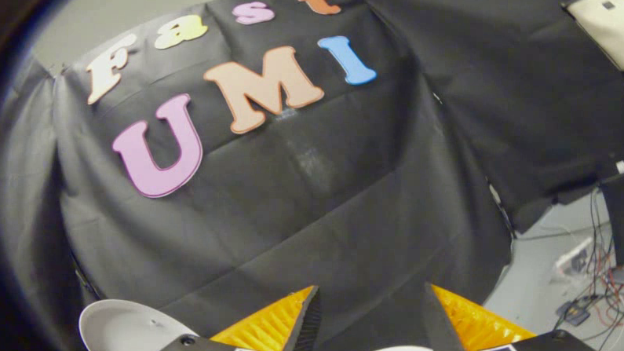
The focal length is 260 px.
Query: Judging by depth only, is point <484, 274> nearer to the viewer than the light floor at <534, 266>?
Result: No.
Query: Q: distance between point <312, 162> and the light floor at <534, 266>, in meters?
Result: 0.877 meters.
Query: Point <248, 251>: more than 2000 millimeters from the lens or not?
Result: No.
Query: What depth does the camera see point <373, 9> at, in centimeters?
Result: 110.9 centimeters.
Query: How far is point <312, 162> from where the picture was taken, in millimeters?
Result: 784 millimeters.
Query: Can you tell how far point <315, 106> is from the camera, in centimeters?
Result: 83.5 centimeters.
